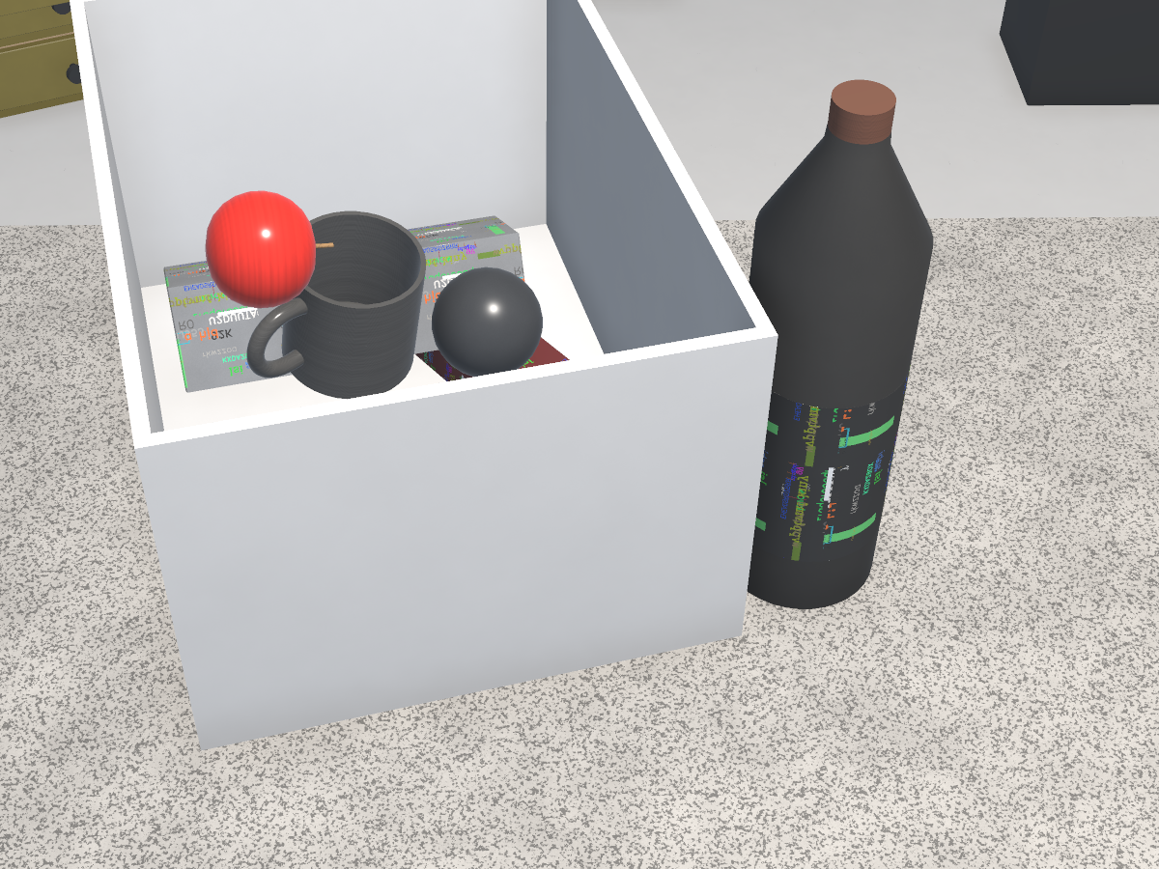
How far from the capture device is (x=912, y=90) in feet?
8.465

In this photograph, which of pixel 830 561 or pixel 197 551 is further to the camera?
pixel 830 561

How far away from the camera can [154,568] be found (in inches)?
40.09

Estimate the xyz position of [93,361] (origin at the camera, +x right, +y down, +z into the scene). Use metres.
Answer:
(-0.316, -0.047, 1.147)

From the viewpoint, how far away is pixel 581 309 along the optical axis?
118.7cm

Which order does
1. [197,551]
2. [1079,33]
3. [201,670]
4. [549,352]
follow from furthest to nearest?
1. [1079,33]
2. [549,352]
3. [201,670]
4. [197,551]

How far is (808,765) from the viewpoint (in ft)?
3.036

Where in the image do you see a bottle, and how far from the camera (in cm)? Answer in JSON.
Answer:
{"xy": [835, 350], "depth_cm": 86.8}

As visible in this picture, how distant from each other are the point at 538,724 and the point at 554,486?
0.152 meters

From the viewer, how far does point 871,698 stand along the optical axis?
958mm

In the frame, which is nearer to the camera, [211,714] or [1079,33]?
[211,714]

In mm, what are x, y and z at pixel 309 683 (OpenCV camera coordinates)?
(-139, 128, 912)

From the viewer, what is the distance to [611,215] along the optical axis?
42.08 inches

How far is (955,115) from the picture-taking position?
8.314 feet

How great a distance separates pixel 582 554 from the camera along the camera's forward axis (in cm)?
90.3

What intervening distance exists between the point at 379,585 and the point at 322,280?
9.93 inches

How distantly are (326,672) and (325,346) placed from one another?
196mm

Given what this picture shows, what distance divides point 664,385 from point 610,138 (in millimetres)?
253
